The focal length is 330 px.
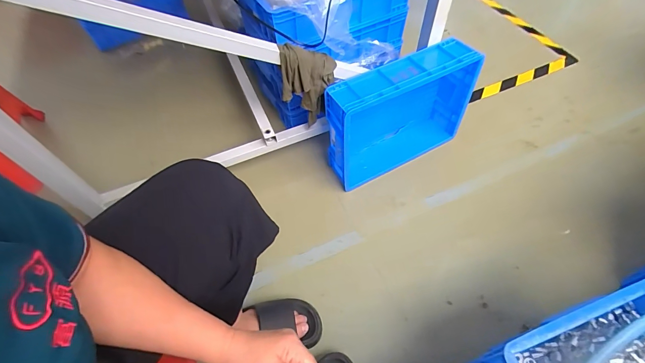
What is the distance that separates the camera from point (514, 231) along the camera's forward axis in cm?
88.0

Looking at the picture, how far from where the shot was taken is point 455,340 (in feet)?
2.41

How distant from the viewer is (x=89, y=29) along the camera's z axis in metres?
1.35

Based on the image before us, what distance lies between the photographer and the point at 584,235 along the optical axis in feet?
2.84

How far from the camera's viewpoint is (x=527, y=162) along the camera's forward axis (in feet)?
3.26

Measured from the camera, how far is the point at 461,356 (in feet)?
2.33

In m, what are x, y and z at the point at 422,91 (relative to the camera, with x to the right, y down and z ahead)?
(0.300, -0.270, 0.989)

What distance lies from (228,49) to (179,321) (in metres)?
0.49

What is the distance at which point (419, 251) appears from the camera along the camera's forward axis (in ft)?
2.80

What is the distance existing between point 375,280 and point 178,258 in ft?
1.74

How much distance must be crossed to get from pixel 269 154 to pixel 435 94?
1.764ft

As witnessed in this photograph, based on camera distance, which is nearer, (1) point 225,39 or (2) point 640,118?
(1) point 225,39

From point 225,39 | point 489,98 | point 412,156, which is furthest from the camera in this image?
point 489,98

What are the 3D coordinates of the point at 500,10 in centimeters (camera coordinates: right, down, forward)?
(75.8, -72.8, 140.2)

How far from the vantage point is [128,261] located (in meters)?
0.38

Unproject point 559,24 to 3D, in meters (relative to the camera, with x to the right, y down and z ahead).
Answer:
(1.105, -0.734, 1.533)

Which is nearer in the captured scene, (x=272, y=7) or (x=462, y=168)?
(x=272, y=7)

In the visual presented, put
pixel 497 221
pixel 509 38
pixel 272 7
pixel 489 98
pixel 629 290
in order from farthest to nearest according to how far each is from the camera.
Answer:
pixel 509 38 → pixel 489 98 → pixel 497 221 → pixel 272 7 → pixel 629 290

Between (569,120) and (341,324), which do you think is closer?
(341,324)

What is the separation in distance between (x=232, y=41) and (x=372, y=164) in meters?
0.53

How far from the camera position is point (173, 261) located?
42.6 centimetres

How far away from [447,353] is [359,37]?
80.3cm

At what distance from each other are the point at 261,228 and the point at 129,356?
0.24 m
